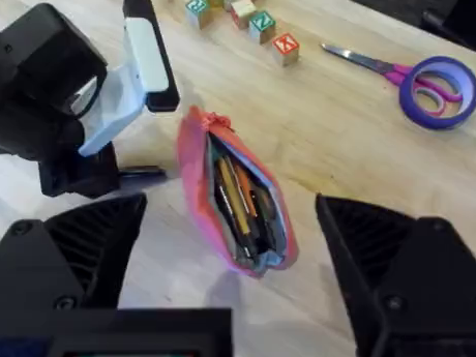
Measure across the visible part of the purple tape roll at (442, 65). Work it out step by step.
Actual size ≈ 9.8 cm
Edge pixels: (417, 123), (462, 64)
Size in pixels = √((462 - 417)² + (123 - 64)²) = 74 px
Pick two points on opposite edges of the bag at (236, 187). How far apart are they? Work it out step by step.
Actual size ≈ 10.1 cm
Edge pixels: (194, 221), (264, 167)
Size in pixels = √((264 - 194)² + (221 - 167)²) = 88 px
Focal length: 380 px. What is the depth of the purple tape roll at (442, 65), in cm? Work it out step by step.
Depth = focal length × actual size / size in pixels = 380 × 9.8 / 74 = 50.3 cm
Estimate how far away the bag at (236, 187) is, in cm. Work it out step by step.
Depth = focal length × actual size / size in pixels = 380 × 10.1 / 88 = 43.6 cm
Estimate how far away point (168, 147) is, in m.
0.540
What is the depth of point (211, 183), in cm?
44.6
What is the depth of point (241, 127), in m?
0.543
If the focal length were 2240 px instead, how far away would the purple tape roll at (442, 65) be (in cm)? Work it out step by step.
Depth = focal length × actual size / size in pixels = 2240 × 9.8 / 74 = 296.6 cm
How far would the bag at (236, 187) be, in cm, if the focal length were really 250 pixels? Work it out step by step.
Depth = focal length × actual size / size in pixels = 250 × 10.1 / 88 = 28.7 cm
